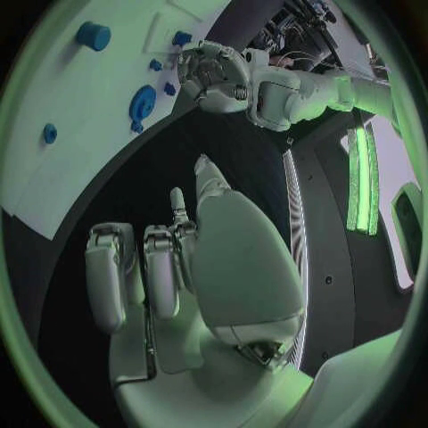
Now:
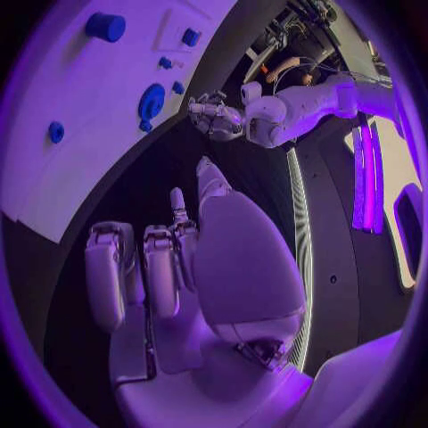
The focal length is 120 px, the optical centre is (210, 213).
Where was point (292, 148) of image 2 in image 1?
[289, 150]
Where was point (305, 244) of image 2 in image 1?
[301, 246]
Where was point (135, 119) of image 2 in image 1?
[126, 120]
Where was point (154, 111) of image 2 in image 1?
[145, 112]
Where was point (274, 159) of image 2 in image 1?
[270, 161]
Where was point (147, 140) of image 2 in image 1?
[139, 141]
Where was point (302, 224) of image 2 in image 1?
[298, 226]
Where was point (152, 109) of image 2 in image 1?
[143, 110]
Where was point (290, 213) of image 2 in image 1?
[285, 216]
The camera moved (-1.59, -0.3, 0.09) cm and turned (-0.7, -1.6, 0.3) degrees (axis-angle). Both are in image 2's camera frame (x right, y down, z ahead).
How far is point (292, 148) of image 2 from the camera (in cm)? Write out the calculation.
Match in image 1: (289, 150)
Lens distortion: too large to triangulate
Depth by eye ~ 213.7 cm
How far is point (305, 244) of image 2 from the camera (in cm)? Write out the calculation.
Match in image 1: (301, 246)
Lens distortion: too large to triangulate
Depth by eye ~ 123.8 cm
